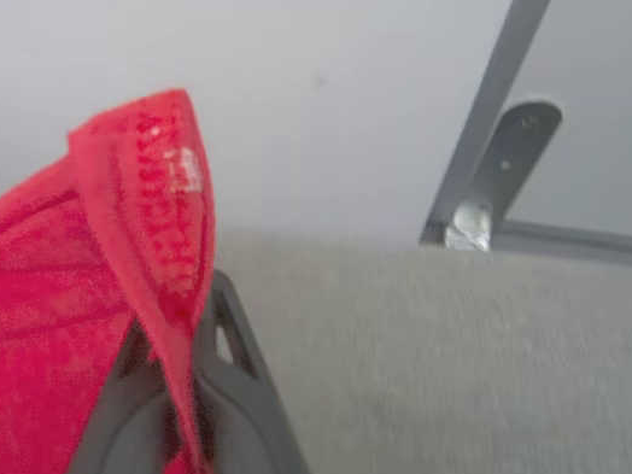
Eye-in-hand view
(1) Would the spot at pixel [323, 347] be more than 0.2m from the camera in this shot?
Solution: yes
